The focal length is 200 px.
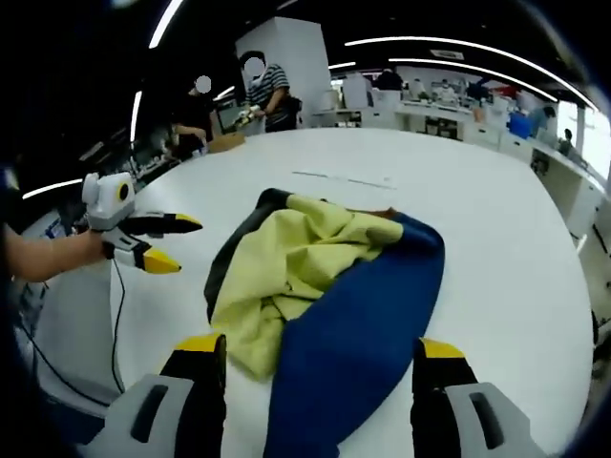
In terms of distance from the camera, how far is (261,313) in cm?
17.5

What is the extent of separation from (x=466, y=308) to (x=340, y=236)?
168mm

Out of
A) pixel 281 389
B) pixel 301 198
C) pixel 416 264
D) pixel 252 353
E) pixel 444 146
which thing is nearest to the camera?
pixel 281 389

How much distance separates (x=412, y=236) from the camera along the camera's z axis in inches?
8.57

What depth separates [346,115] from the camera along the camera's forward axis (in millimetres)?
2658

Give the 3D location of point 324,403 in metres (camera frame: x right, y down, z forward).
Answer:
(0.007, 0.113, 0.112)

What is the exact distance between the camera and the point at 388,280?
192mm

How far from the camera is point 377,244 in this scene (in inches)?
9.12

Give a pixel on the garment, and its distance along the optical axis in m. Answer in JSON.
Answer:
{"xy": [325, 277], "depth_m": 0.195}

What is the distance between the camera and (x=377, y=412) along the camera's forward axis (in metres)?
0.12

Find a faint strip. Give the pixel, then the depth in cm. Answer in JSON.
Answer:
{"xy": [344, 178], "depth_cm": 43.2}

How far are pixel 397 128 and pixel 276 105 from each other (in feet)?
4.61

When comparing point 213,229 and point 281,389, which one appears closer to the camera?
point 281,389

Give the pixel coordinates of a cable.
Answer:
[118,315]

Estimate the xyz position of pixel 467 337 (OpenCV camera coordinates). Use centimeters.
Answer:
(14.9, 9.0, 14.1)

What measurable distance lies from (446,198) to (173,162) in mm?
5122

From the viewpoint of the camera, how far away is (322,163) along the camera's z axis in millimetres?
535

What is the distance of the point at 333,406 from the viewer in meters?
0.11

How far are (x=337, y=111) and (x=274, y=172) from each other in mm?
2112

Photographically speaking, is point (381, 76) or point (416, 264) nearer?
point (416, 264)
